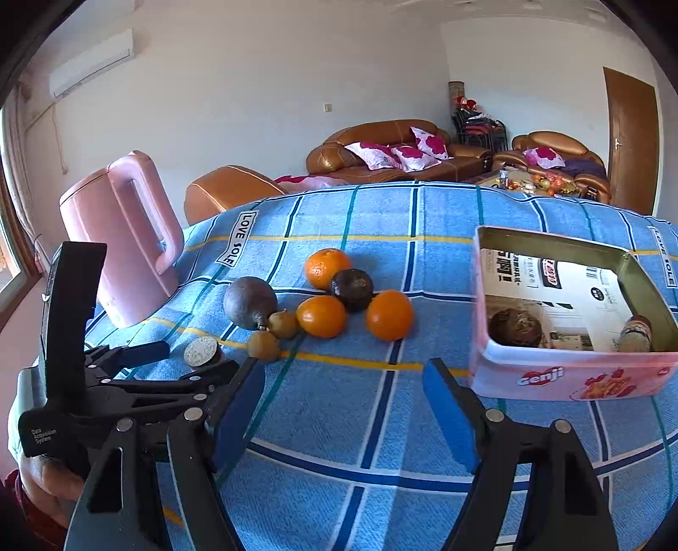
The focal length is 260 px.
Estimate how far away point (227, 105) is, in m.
1.637
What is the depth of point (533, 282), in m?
0.205
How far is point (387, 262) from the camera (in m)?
0.273
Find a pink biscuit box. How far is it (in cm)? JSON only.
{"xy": [502, 371], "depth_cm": 12.2}
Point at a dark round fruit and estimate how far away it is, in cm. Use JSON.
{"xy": [351, 285], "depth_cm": 22.5}
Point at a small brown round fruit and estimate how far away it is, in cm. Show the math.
Position in the image: (262, 345)
Opposite edges: (248, 339), (280, 352)
Apparent span = sqrt((280 - 248)^2 + (352 - 339)^2) = 35 px
Physical span ≈ 2.7 cm
Depth = focal length * physical span / apparent span = 260 * 2.7 / 35 = 20.1 cm
